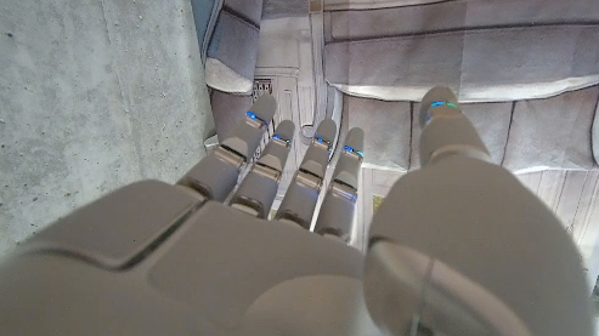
What's the 3D distance pixel (343, 107) to pixel (147, 91)?
a) 1101 millimetres
b) 639 millimetres
c) 371 millimetres
d) 1896 millimetres
=> c) 371 millimetres
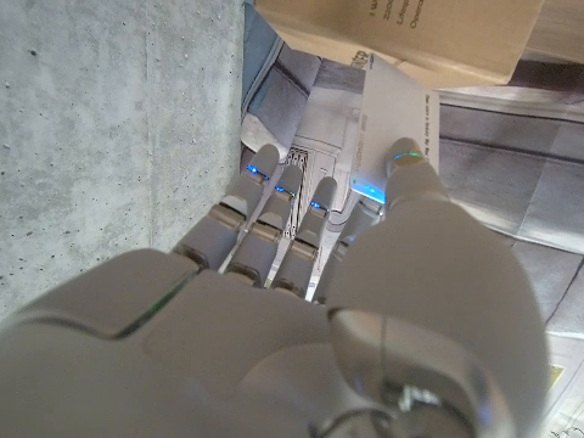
What's the 3D distance pixel (302, 77) to pixel (235, 40)?
a) 147 millimetres
b) 35 millimetres
c) 72 millimetres
d) 302 millimetres
=> a) 147 millimetres
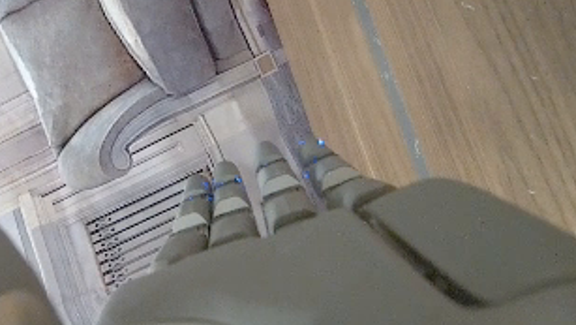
What's the 3D distance pixel (211, 64) to pixel (100, 61)?
a) 85 millimetres
b) 161 millimetres
c) 45 millimetres
d) 24 millimetres
=> b) 161 millimetres
